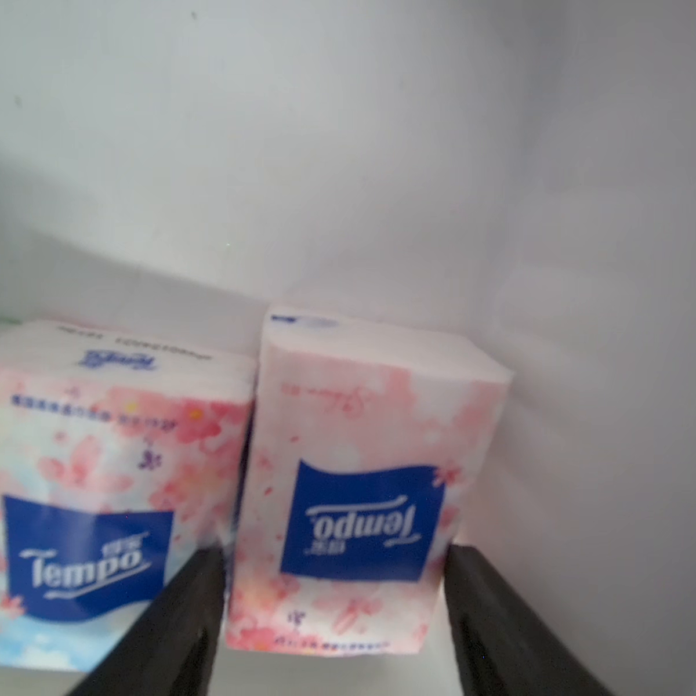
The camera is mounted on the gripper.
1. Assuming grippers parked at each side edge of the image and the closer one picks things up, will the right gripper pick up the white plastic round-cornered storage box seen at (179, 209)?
No
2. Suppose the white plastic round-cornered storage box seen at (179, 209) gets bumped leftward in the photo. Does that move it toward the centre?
No
